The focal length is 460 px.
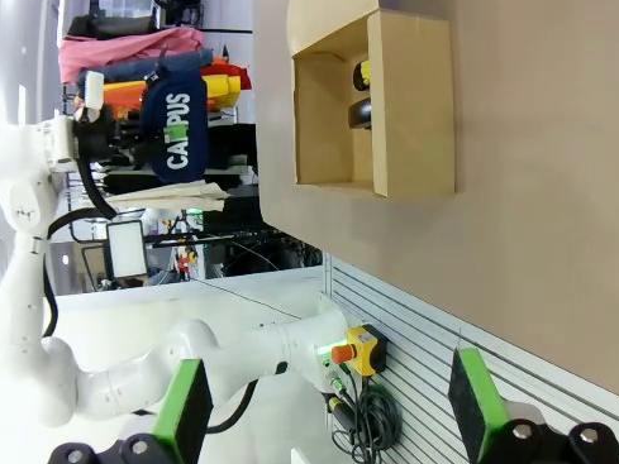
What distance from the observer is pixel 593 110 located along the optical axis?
0.29m

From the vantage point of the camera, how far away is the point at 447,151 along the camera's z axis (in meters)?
0.44

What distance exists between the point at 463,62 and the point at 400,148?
11.1 centimetres

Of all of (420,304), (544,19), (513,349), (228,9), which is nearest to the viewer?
(544,19)

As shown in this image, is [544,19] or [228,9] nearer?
[544,19]

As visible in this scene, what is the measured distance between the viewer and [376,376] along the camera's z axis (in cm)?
92.7

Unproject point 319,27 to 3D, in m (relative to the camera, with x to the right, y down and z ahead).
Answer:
(0.011, -0.246, 0.513)

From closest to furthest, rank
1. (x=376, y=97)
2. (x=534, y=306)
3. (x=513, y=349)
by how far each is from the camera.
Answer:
(x=534, y=306) → (x=376, y=97) → (x=513, y=349)

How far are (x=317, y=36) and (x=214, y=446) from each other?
211.1 cm

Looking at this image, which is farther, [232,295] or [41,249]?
[232,295]

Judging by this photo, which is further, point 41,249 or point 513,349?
point 41,249

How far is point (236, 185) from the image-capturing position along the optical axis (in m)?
2.25

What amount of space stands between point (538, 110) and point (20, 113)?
5.88 metres

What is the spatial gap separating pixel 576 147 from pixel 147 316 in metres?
1.89

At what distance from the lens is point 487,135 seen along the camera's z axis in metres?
0.40

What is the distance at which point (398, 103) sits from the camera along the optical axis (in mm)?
409

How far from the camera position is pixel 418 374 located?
2.559 ft

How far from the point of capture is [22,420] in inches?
67.11

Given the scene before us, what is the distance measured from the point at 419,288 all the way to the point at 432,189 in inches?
5.69

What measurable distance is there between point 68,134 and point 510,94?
0.59m

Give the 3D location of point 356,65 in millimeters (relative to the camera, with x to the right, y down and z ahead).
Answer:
(65, -235, 612)

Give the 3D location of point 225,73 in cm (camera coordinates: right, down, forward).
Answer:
(-38.3, -72.0, 197.8)

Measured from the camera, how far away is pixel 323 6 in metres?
0.50
